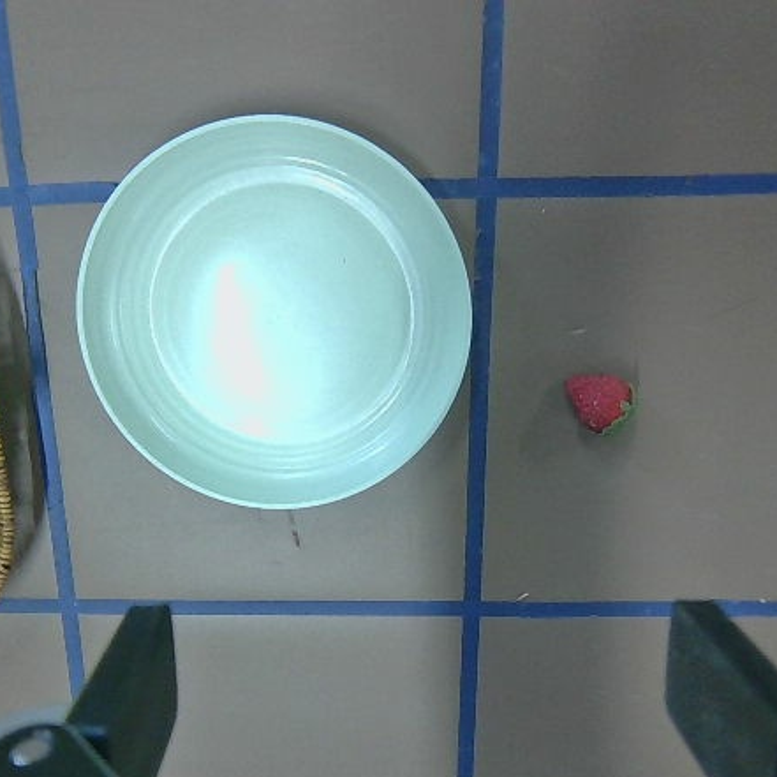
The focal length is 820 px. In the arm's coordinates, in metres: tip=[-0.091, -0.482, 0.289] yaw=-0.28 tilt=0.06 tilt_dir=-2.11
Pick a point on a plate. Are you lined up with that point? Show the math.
Plate: at (273, 309)
Where the gripper would land: (403, 353)
Error right in the image ~ -0.067 m
Error up in the image ~ 0.023 m
Image right, in the arm's axes = (cos(yaw), sin(yaw)) = (cos(-0.28), sin(-0.28)) = (0.961, -0.276)
Image up, in the arm's axes = (-sin(yaw), cos(yaw)) = (0.276, 0.961)
Move = error right * image right + error up * image up = -0.067 * (0.961, -0.276) + 0.023 * (0.276, 0.961) = (-0.058, 0.041) m
Target = tip + move = (-0.091, -0.482) + (-0.058, 0.041) = (-0.149, -0.441) m
Distance to move = sqrt((-0.058)**2 + 0.041**2) = 0.071 m
Lined up (within 0.02 m)? 0.071 >= 0.02, so no
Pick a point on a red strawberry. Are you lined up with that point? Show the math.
Red strawberry: at (599, 395)
Where the gripper would land: (403, 353)
Error right in the image ~ 0.100 m
Error up in the image ~ -0.020 m
Image right, in the arm's axes = (cos(yaw), sin(yaw)) = (cos(-0.28), sin(-0.28)) = (0.961, -0.276)
Image up, in the arm's axes = (-sin(yaw), cos(yaw)) = (0.276, 0.961)
Move = error right * image right + error up * image up = 0.100 * (0.961, -0.276) + (-0.020) * (0.276, 0.961) = (0.091, -0.047) m
Target = tip + move = (-0.091, -0.482) + (0.091, -0.047) = (0.000, -0.529) m
Distance to move = sqrt(0.091**2 + (-0.047)**2) = 0.102 m
Lined up (within 0.02 m)? 0.102 >= 0.02, so no
